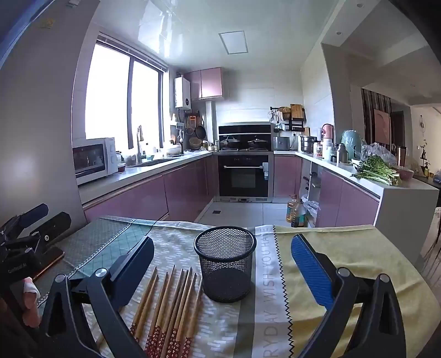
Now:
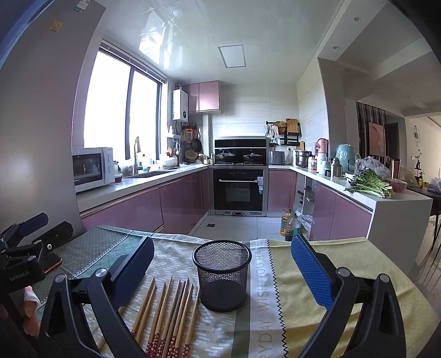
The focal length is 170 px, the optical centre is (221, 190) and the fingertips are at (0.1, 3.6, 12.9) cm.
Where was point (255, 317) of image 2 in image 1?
[260, 309]
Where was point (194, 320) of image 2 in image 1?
[196, 312]
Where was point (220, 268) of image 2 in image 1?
[223, 256]
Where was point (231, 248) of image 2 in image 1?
[235, 234]
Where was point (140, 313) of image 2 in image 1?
[141, 305]
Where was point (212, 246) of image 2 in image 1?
[215, 232]
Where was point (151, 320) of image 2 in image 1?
[152, 312]
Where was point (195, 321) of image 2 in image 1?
[197, 313]
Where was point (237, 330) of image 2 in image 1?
[241, 323]
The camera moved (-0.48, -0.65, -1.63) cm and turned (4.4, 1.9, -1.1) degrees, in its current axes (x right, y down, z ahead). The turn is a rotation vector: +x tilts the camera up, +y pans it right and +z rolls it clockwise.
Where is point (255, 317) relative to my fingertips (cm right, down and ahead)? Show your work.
In image 1: (260, 309)
Lens distortion: too large to triangulate
Depth ≈ 21.0 cm
Right of the camera ≈ 5.3 cm
Down from the camera ≈ 20.3 cm
From the fingertips = (right, down, depth) - fingertips = (5.3, 20.3, 21.0) - (0.1, 3.6, 12.9) = (5.2, 16.7, 8.1) cm
Between the fingers? no
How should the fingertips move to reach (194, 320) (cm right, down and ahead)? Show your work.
In image 1: (196, 312)
Lens distortion: too large to triangulate
Depth ≈ 20.6 cm
Right of the camera ≈ -4.3 cm
Down from the camera ≈ 20.5 cm
From the fingertips = (right, down, depth) - fingertips = (-4.3, 20.5, 20.6) - (0.1, 3.6, 12.9) = (-4.4, 16.9, 7.7) cm
Between the fingers? no
